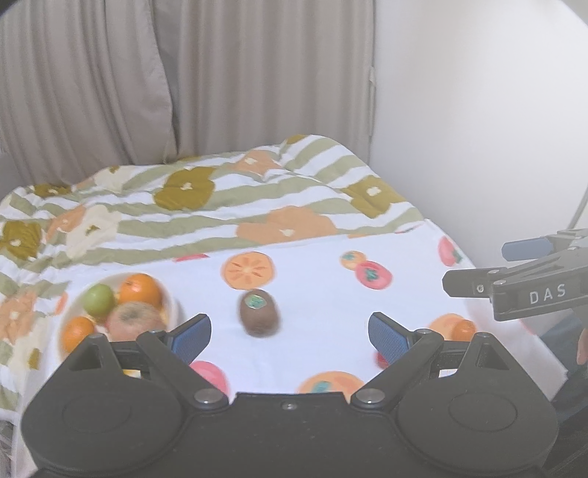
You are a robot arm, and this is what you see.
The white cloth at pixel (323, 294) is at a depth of 15 in.
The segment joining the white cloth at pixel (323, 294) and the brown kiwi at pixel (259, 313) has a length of 4 in.
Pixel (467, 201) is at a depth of 33 in.
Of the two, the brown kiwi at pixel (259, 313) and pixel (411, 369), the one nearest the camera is pixel (411, 369).
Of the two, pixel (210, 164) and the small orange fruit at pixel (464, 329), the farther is pixel (210, 164).
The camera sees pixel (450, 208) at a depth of 37 in.
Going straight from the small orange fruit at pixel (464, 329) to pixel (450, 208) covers 32 in.
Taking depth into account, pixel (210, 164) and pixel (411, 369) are 50 in apart.
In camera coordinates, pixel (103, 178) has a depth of 44 in.
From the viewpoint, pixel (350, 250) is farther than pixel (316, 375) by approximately 7 in.
